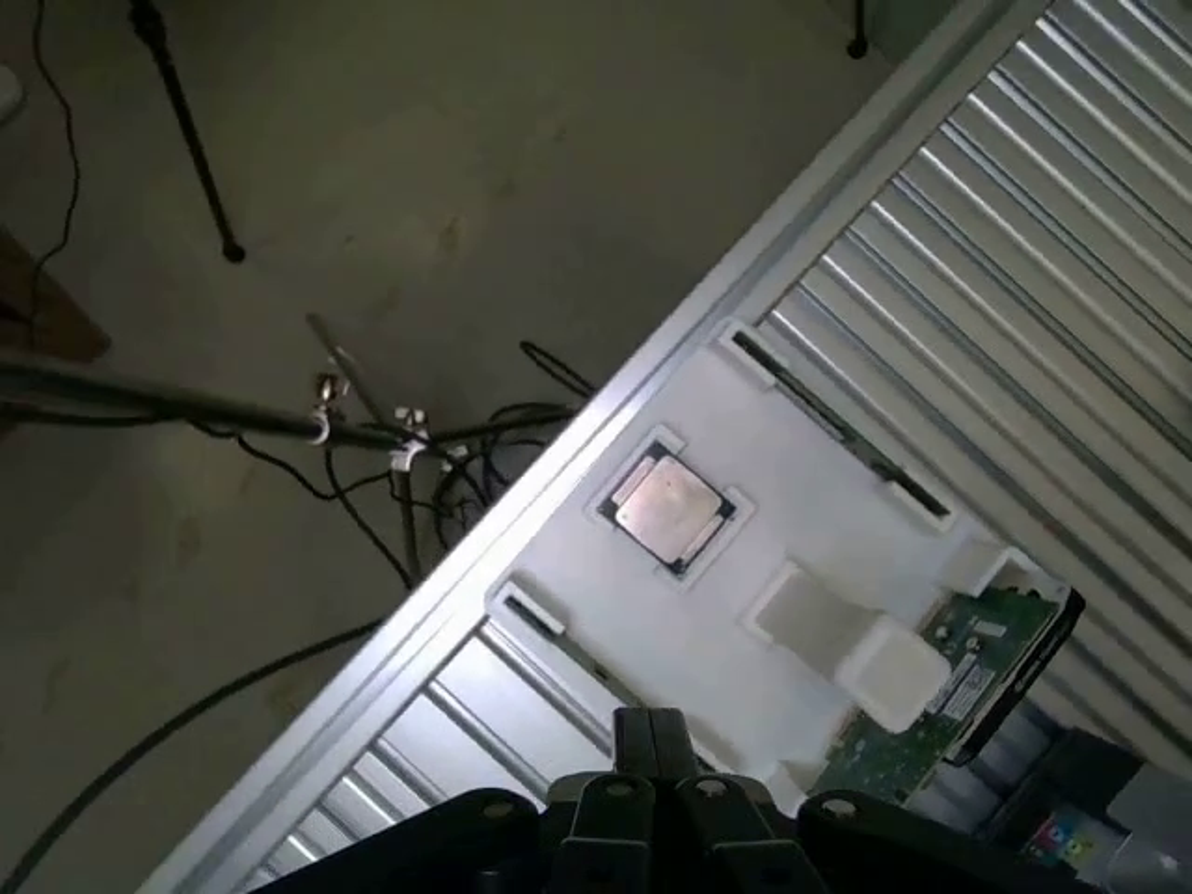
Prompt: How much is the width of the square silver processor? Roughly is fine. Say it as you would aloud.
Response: forty-eight millimetres

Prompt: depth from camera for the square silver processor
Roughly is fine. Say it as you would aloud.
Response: three hundred fifty-four millimetres

